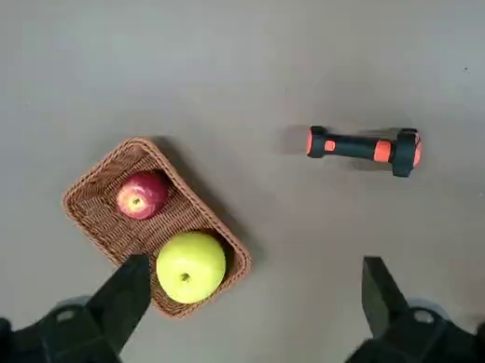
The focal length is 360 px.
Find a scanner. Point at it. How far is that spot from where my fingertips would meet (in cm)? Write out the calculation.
Where the fingertips would meet: pixel (258, 262), depth ≈ 15.6 cm
Scanner: pixel (363, 148), depth ≈ 55.2 cm
Forward = object depth - fingertip depth = 55.2 - 15.6 = 39.6 cm
Right of the fingertips ≈ 13.9 cm
Down from the fingertips ≈ -4.5 cm
Straight-line distance = √(forward² + right² + down²) = √(39.6² + 13.9² + (-4.5)²) = 42.2 cm
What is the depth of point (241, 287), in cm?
67.2
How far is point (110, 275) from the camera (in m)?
0.675
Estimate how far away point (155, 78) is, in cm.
61.0
